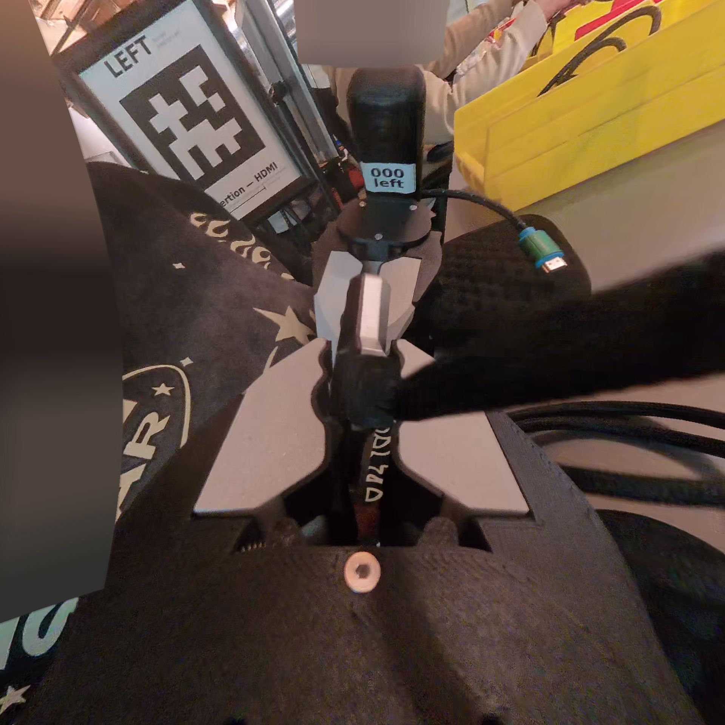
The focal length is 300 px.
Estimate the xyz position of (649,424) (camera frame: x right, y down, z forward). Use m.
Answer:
(0.142, 0.031, 0.150)

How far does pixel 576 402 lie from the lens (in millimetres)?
172

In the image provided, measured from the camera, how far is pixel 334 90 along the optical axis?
0.831 metres

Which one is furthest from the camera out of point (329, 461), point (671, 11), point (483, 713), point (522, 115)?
point (671, 11)

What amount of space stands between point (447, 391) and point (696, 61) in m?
0.441

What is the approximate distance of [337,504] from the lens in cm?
10.2

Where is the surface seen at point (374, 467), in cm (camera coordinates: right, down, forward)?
(0.8, 6.6, 19.1)

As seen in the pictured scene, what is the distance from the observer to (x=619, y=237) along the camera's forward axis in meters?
0.255

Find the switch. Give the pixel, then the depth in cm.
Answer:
(370, 313), 11.6 cm

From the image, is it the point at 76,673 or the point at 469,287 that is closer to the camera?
the point at 76,673

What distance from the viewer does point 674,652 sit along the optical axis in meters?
0.090

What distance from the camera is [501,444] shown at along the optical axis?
0.257 ft

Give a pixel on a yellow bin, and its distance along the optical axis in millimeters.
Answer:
[588,118], 301 millimeters

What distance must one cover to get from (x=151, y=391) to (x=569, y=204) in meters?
0.417

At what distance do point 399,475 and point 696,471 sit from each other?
14.8 cm

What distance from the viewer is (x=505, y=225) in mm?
318

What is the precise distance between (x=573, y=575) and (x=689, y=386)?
0.166 meters

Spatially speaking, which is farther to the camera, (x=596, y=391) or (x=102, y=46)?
(x=102, y=46)

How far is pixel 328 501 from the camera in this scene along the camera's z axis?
0.077 metres
